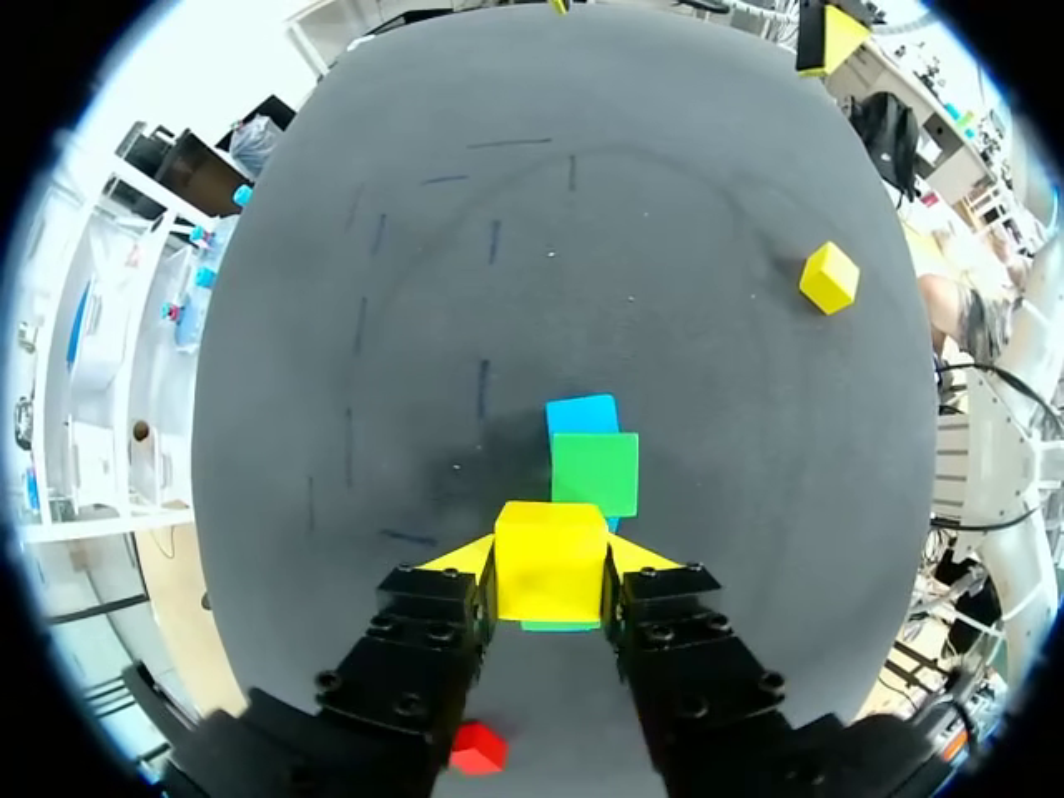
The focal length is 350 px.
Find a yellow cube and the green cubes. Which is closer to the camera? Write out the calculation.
Yellow cube: pixel (552, 549), depth ≈ 9.1 cm
Green cubes: pixel (597, 472), depth ≈ 11.9 cm
Depths: 9.1 < 11.9
Answer: yellow cube
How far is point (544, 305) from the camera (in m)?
0.19
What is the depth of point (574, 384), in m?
0.18
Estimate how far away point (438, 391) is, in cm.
18.6
